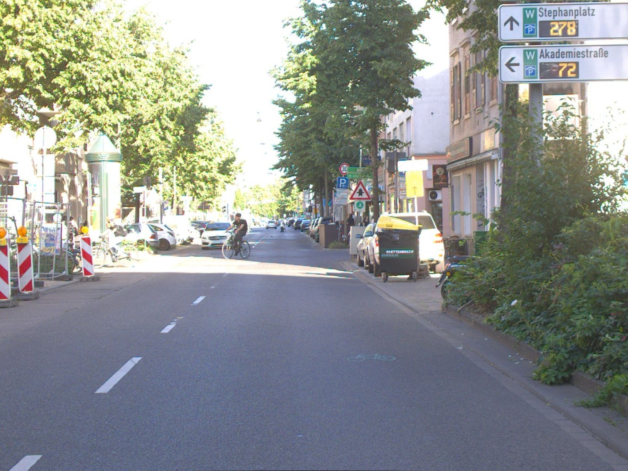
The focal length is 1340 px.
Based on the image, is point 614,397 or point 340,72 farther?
point 340,72

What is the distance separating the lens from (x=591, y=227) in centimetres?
1550

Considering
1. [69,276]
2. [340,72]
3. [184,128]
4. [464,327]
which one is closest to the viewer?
[464,327]

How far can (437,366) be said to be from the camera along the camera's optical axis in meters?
14.2

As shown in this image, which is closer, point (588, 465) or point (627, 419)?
point (588, 465)

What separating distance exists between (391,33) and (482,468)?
1483 inches

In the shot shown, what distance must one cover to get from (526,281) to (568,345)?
4252 millimetres

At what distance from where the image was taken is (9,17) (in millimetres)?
34163

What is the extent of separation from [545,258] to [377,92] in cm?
2955

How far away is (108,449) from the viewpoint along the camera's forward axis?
9076 mm

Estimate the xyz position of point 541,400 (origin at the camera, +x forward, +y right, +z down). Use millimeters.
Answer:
(11625, 1963, 1416)

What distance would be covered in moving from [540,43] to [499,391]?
730 cm

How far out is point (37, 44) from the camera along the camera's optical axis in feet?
114

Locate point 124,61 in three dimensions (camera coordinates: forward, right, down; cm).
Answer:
(3728, -526, -480)

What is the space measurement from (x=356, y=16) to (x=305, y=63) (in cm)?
352

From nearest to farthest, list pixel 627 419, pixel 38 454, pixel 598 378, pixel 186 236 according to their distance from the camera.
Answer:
pixel 38 454
pixel 627 419
pixel 598 378
pixel 186 236

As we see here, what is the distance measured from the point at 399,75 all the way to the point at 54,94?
1140 cm

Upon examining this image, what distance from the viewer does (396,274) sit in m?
32.1

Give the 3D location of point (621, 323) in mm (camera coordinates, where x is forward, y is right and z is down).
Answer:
(11936, 2727, 773)

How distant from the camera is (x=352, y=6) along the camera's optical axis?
43713 mm

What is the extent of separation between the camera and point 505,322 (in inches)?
646

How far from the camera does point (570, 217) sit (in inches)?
597

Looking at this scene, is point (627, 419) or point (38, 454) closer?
point (38, 454)
